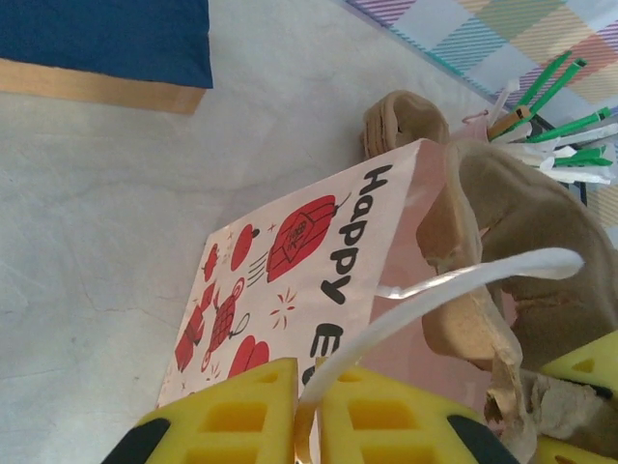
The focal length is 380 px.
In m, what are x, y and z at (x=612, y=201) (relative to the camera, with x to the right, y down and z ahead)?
(0.623, -0.064, 0.757)

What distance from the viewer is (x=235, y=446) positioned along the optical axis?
0.057 meters

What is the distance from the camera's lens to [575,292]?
0.559 feet

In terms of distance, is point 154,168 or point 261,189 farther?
point 261,189

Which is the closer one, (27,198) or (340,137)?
(27,198)

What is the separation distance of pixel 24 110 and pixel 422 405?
1.284 feet

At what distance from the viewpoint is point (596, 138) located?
0.471 metres

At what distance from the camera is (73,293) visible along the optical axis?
315 millimetres

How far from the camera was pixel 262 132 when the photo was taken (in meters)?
0.441

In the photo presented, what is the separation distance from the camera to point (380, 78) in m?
0.565

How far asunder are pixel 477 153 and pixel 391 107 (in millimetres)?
313

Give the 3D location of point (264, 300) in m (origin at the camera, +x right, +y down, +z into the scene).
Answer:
(-0.021, 0.035, 0.200)

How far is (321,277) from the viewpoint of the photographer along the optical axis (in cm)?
16.5

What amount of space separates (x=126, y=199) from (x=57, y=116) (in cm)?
9.3

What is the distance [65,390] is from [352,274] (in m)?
0.279

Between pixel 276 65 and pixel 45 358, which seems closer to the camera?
pixel 45 358

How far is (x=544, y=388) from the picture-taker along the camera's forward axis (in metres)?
0.113

